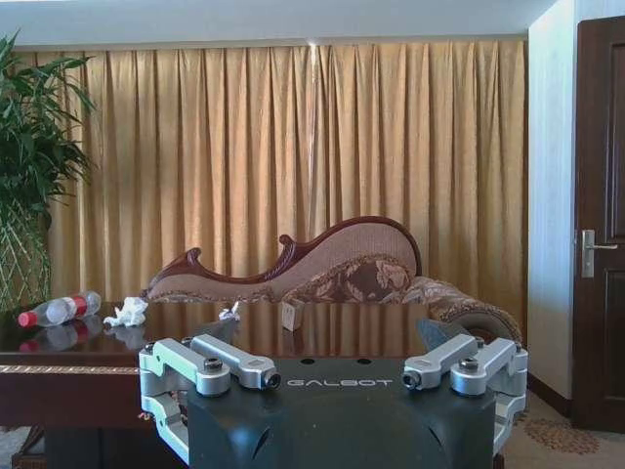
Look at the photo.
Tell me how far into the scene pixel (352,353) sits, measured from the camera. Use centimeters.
It's 73.0 centimeters away.

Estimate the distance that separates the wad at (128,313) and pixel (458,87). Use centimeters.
I'd say 278.4 centimeters.

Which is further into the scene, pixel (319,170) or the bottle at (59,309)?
My answer is pixel (319,170).

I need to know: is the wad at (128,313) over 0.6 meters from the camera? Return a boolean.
True

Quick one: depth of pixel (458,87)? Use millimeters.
2822 millimeters, roughly.

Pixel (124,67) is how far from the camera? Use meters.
2.863 meters, roughly.

